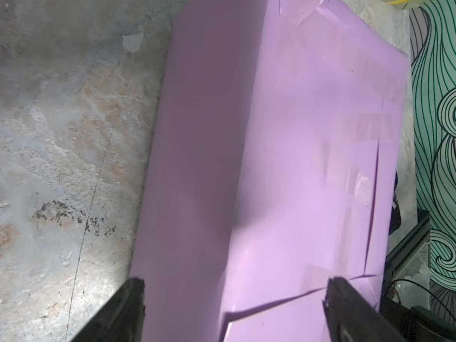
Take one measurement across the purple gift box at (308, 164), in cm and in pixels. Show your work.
Physical size ~ 19.0 cm
Endpoints: (152, 142), (393, 177)
Apparent size = sqrt((393 - 152)**2 + (177 - 142)**2) = 244 px
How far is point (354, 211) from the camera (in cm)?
16.9
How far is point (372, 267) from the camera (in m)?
0.19
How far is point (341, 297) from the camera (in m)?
0.08
